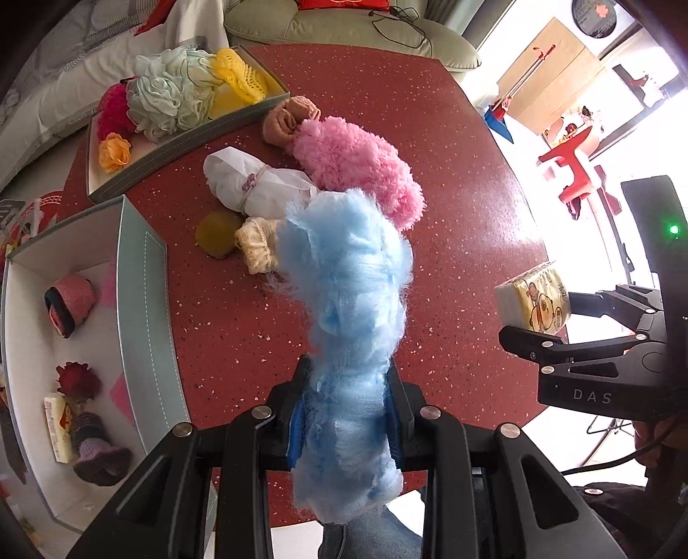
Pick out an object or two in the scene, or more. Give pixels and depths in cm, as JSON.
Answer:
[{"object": "beige roll", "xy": [258, 250], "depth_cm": 20.1}, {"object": "dark red speckled table", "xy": [452, 181], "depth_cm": 33.4}]

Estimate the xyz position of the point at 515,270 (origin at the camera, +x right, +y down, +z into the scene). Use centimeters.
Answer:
(24.4, -3.4, 32.7)

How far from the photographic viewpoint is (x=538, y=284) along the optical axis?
15.3 cm

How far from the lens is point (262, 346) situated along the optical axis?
9.34 inches

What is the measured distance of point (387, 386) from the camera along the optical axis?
0.301 ft

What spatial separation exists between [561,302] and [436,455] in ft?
0.600

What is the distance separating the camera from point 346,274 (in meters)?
0.086

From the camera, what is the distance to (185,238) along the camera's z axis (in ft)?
0.789

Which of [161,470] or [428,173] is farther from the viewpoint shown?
[428,173]

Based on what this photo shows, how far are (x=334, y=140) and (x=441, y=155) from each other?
20.3 cm

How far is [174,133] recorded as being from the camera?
0.806ft

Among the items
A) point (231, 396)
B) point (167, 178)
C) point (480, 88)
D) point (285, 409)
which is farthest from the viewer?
point (480, 88)

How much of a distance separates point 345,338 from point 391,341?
0.65 inches

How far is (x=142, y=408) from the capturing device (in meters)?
0.126

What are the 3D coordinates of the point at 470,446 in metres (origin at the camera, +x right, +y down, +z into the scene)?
(0.038, 0.046, 0.064)

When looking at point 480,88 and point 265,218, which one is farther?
point 480,88

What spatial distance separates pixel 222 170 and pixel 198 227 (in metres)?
0.066

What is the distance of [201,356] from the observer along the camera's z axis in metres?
0.222
